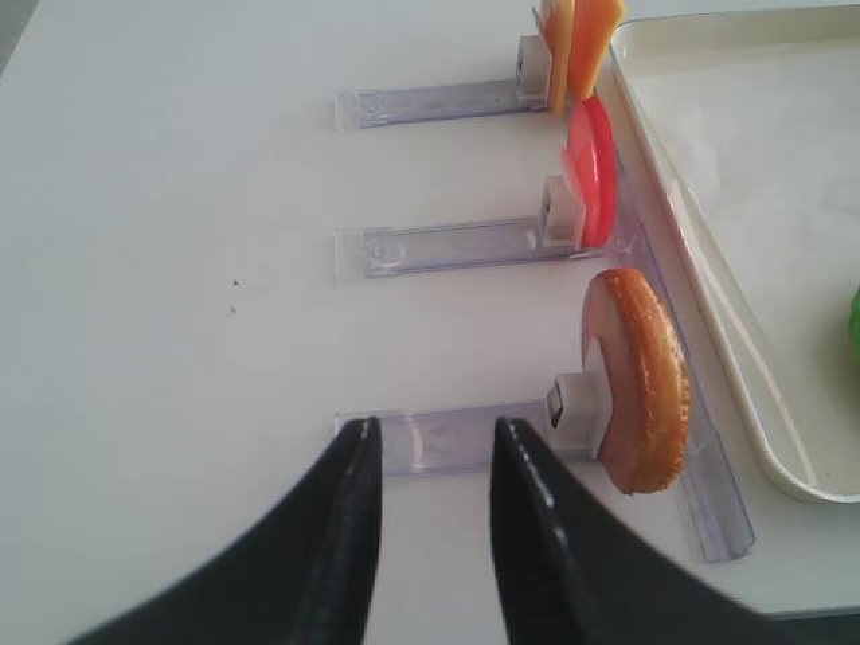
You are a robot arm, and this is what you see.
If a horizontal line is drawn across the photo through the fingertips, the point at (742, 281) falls above it.
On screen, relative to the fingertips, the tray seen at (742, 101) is higher.
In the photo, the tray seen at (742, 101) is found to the right of the gripper.
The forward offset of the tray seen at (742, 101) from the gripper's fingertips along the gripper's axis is 38 centimetres.
